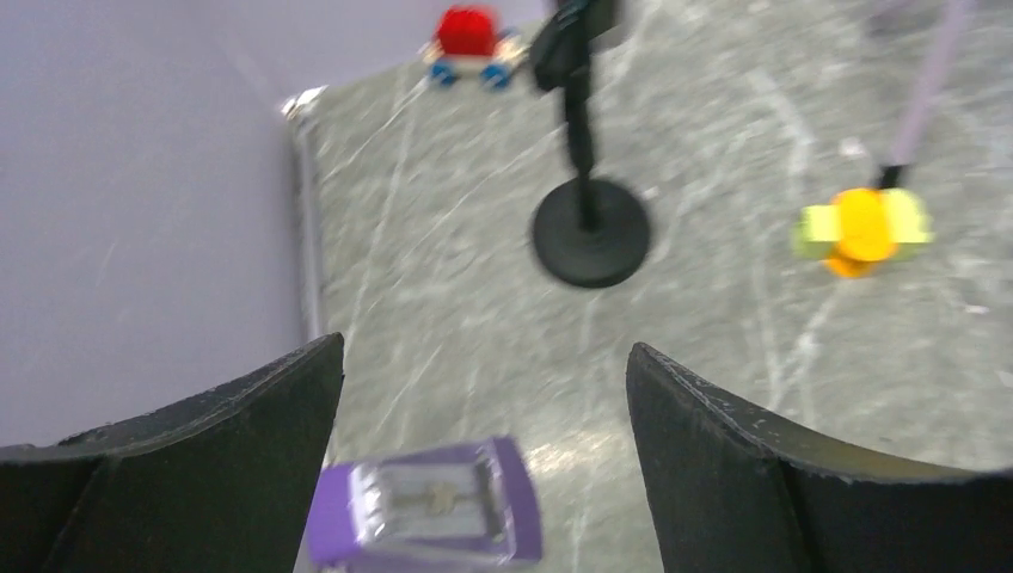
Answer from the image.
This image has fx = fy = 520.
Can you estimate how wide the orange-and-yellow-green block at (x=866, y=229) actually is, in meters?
about 0.063m
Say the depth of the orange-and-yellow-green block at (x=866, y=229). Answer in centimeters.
about 38.7cm
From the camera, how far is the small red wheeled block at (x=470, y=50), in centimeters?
about 54.2cm
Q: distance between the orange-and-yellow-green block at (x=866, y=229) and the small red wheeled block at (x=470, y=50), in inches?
about 15.9in
